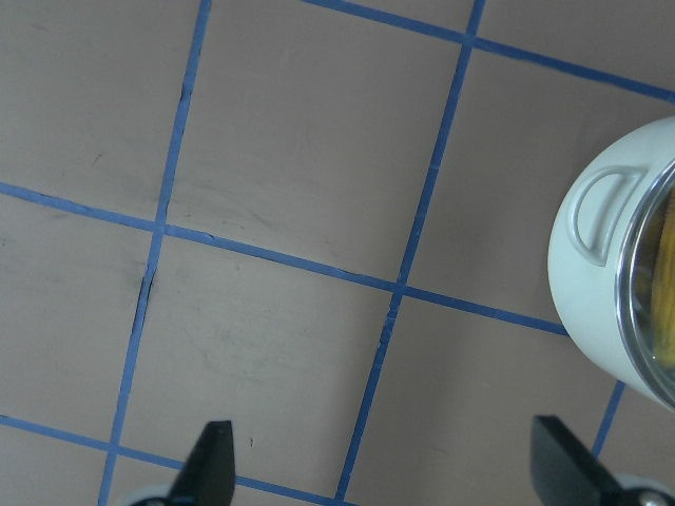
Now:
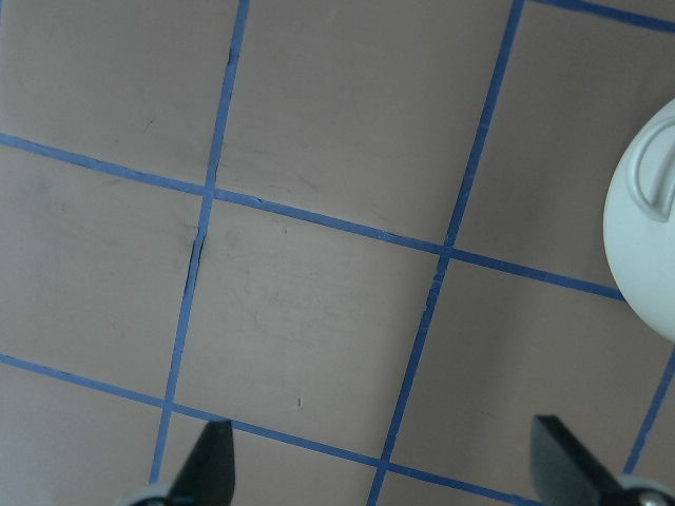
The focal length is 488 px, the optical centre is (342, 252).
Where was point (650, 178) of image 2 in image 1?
[588, 224]
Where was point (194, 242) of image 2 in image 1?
[143, 279]
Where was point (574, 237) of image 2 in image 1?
[521, 275]
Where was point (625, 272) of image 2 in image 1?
[569, 311]
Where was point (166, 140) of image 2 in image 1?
[115, 175]
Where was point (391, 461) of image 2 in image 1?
[345, 500]
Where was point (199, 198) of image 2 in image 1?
[149, 234]
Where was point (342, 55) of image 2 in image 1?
[296, 95]
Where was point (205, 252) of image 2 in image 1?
[154, 289]
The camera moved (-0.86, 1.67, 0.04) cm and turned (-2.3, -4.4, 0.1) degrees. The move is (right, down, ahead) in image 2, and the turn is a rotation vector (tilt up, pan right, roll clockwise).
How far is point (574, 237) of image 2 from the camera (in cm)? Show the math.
In image 1: (521, 275)
Lens distortion: small
Without the rotation = (521, 275) rotated by (2.3, 4.4, -0.1) degrees = (565, 255)
Disparity in y = 255 - 237 = 18 px
Pixels from centre = 255 - 252 = 3 px
Depth = (focal length * move down - pixels from centre * move ahead) / disparity = (488 * 1.67 - 3 * 0.04) / 18 = (814.96 - 0.12) / 18 = 814.84 / 18 = 45.3 cm
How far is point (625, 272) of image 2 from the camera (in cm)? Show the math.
In image 1: (569, 311)
Lens distortion: small
Without the rotation = (569, 311) rotated by (2.3, 4.4, -0.1) degrees = (615, 293)
Disparity in y = 293 - 272 = 21 px
Pixels from centre = 293 - 252 = 41 px
Depth = (focal length * move down - pixels from centre * move ahead) / disparity = (488 * 1.67 - 41 * 0.04) / 21 = (814.96 - 1.64) / 21 = 813.32 / 21 = 38.7 cm
